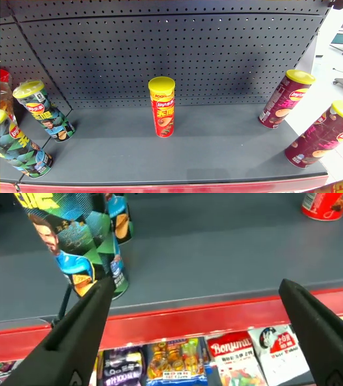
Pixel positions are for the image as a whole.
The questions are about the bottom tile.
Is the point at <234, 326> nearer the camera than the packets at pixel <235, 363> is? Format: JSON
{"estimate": true}
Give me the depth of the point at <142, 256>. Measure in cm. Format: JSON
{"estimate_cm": 31.7}
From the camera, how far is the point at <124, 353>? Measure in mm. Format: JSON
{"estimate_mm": 632}
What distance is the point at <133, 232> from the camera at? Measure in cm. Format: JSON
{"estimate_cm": 36.5}
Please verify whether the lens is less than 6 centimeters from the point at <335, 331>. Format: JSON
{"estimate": false}
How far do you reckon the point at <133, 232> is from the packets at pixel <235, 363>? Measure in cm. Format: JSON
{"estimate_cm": 43.2}
